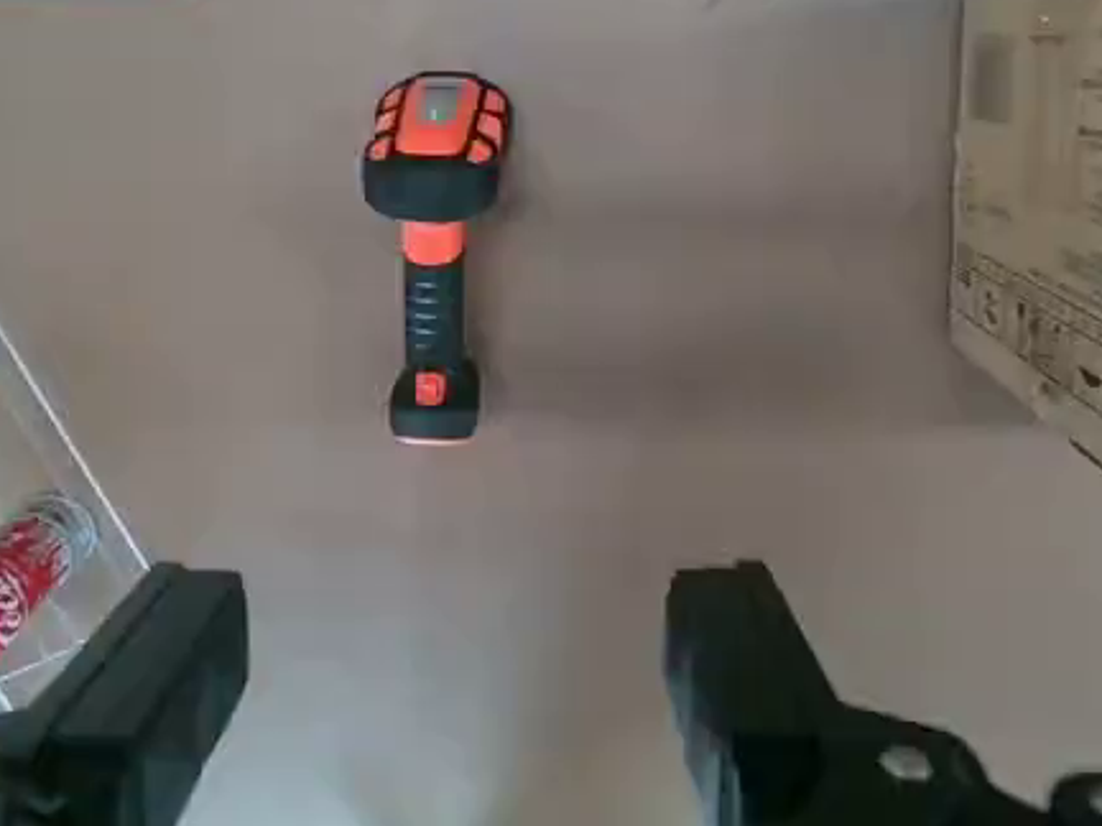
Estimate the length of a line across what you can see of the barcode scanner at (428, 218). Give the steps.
Physical size ≈ 19.9 cm
Edges: (403, 439), (445, 72)
Apparent size = √((445 - 403)² + (439 - 72)²) = 369 px
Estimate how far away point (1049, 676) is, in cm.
62.5
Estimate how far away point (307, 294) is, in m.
0.591
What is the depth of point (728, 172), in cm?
56.0
